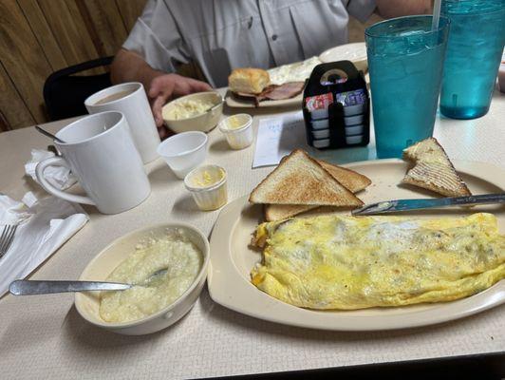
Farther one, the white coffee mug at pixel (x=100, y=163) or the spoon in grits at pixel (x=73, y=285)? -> white coffee mug
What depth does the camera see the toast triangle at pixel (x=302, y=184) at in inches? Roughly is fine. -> 20
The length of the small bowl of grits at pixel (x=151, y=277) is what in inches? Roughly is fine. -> 5
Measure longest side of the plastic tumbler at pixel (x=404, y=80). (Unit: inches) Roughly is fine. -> 6
